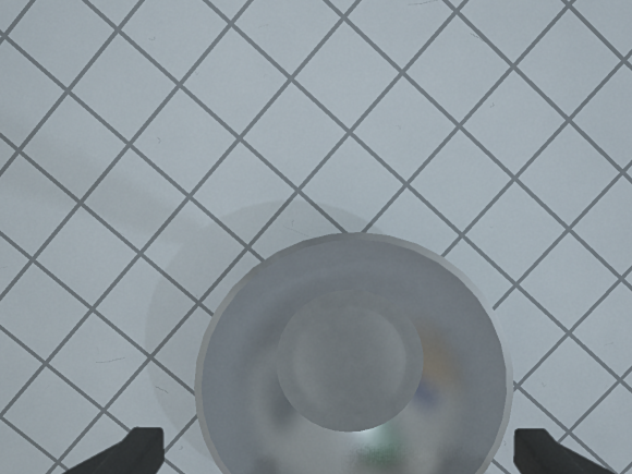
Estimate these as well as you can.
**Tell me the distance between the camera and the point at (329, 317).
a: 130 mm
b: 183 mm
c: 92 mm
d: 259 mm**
d

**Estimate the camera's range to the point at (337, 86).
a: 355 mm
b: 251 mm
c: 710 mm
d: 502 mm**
b

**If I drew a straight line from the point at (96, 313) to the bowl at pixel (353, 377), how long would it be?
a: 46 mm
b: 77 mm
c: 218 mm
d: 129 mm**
d

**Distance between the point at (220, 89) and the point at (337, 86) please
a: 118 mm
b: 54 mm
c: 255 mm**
b

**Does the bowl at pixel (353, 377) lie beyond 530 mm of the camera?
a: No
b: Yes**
a

